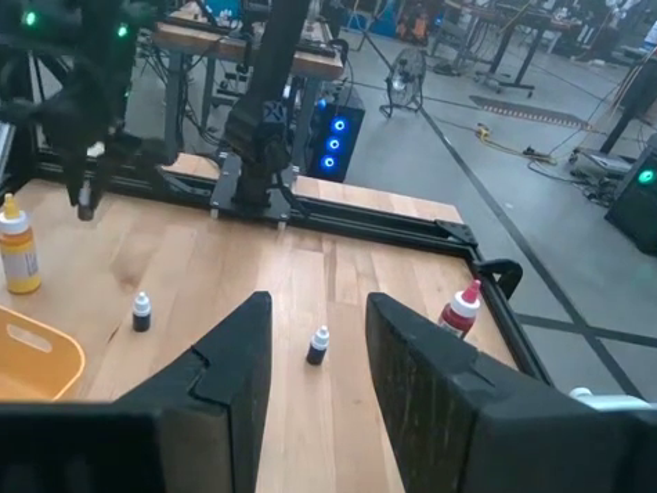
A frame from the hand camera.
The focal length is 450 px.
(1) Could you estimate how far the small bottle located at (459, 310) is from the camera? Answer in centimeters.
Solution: 48.8
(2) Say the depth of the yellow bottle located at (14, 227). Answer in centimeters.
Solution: 46.0
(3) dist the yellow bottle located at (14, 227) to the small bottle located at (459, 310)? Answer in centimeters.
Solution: 47.8
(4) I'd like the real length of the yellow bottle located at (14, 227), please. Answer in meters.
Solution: 0.111
